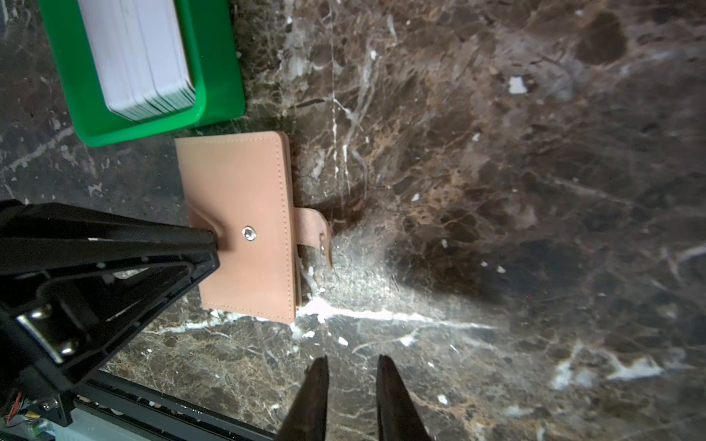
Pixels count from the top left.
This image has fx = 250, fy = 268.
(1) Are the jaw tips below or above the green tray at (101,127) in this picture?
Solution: Below.
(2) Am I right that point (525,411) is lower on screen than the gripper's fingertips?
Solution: Yes.
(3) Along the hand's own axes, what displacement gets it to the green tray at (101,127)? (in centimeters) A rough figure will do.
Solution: Left 14 centimetres, then up 7 centimetres, then forward 8 centimetres.
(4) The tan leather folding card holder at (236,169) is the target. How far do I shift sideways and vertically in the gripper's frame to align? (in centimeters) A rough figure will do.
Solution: Left 7 centimetres, then up 5 centimetres.
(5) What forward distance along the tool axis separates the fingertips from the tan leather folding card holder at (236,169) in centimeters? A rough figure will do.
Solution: 8 centimetres.
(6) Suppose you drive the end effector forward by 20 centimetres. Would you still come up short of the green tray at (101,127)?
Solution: No.
